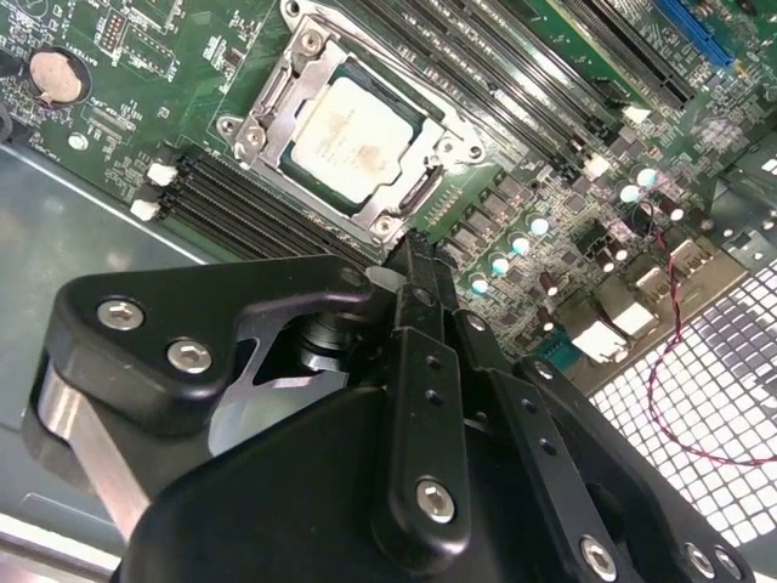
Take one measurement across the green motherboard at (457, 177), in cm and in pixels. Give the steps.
Actual span ≈ 29.3 cm
Edges: (81, 177), (719, 177)
Span in pixels = 719 − 81 = 638 px
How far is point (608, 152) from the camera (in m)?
0.19
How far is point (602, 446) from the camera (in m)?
0.10
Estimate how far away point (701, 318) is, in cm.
21.0
